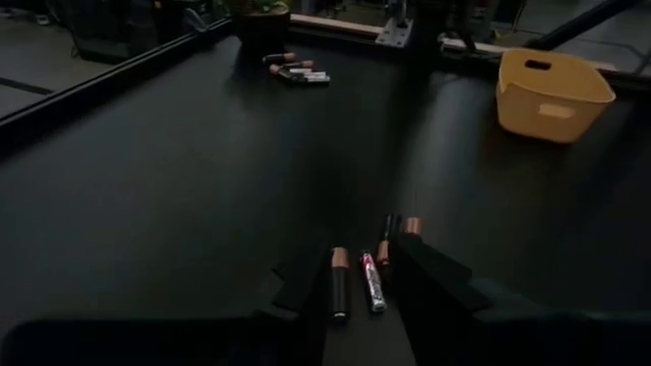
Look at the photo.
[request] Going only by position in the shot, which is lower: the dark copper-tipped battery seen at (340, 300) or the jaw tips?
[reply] The dark copper-tipped battery seen at (340, 300).
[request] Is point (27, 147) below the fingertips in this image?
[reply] No.
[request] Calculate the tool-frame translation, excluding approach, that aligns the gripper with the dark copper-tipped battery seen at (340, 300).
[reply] Left by 0.1 in, down by 3.3 in.
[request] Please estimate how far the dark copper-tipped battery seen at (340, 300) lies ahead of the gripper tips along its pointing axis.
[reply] Around 3.0 in.
